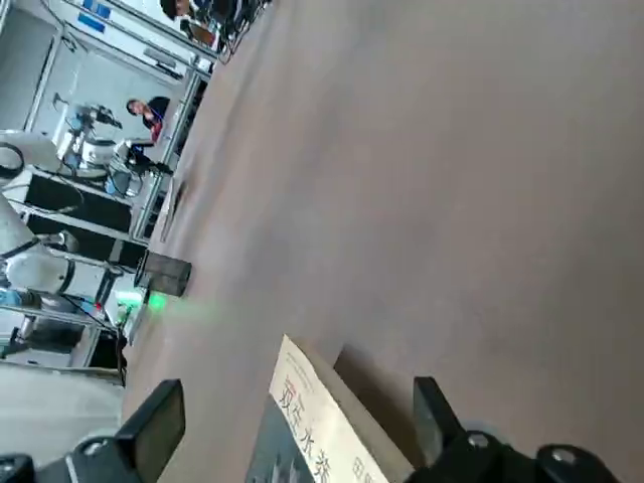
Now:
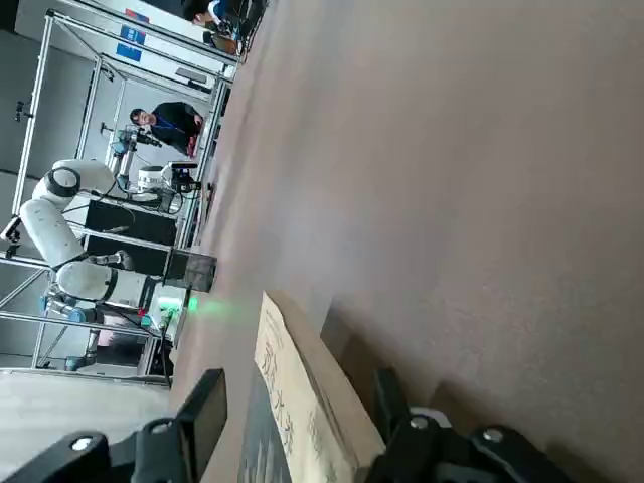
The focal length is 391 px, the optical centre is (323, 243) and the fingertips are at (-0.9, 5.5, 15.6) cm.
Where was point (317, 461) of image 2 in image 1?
out of view
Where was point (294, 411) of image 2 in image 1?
[329, 450]
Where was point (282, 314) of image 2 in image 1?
[310, 362]
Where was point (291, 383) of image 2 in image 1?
[324, 426]
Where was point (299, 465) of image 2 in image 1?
out of view
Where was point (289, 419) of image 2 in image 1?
[323, 455]
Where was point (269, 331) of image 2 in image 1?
[291, 372]
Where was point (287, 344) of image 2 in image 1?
[319, 392]
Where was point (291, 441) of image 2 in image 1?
[325, 472]
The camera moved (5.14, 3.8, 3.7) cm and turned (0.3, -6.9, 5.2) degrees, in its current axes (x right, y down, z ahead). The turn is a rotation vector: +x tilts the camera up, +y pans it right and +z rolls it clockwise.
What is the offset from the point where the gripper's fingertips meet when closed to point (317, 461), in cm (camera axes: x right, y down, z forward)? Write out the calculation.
Match in image 1: out of view, so can't triangulate
Depth ≈ 12.9 cm
Right of the camera = (x − centre x) × depth ÷ focal length = (317 − 323) × 12.9 ÷ 391 = -0.2 cm
Down from the camera = (y − centre y) × depth ÷ focal length = (461 − 243) × 12.9 ÷ 391 = 7.2 cm
Offset = (right, down, depth) − fingertips = (-0.2, 7.2, 12.9) − (-0.9, 5.5, 15.6) = (0.7, 1.7, -2.7) cm
Would closing now pinch that exact spot? maybe
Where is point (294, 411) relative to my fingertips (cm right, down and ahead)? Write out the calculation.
Match in image 1: (329, 450)
Lens distortion: small
Without the rotation = (329, 450) rotated by (-0.3, 6.9, -5.2) degrees = (396, 452)
Shift in x = 396 − 294 = 102 px
Pixels from centre = 396 − 323 = 73 px
Depth = (focal length × move right − pixels from centre × move ahead) ÷ shift = (391 × 5.14 − 73 × 3.7) ÷ 102 = (2009.74 − 270.1) ÷ 102 = 1739.64 ÷ 102 = 17.1 cm
Right of the camera = (x − centre x) × depth ÷ focal length = (294 − 323) × 17.1 ÷ 391 = -1.3 cm
Down from the camera = (y − centre y) × depth ÷ focal length = (411 − 243) × 17.1 ÷ 391 = 7.3 cm
Offset = (right, down, depth) − fingertips = (-1.3, 7.3, 17.1) − (-0.9, 5.5, 15.6) = (-0.4, 1.8, 1.5) cm
Would closing now pinch that exact spot? no
